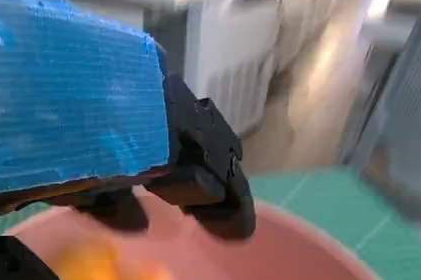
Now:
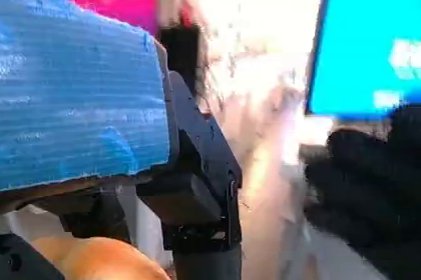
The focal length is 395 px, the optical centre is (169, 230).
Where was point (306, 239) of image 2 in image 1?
[379, 117]
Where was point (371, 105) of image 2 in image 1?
out of view
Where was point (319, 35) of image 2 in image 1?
out of view
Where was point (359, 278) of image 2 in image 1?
out of view
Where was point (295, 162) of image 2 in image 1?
[383, 12]
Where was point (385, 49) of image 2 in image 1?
out of view
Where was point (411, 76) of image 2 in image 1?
out of view
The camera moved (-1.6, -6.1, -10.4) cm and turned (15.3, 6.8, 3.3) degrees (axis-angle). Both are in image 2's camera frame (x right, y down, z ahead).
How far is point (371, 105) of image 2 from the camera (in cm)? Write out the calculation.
Match in image 1: out of view, so can't triangulate
Depth ≈ 122.2 cm
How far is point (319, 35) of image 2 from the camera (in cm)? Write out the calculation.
Match in image 1: out of view, so can't triangulate
Depth ≈ 117.5 cm
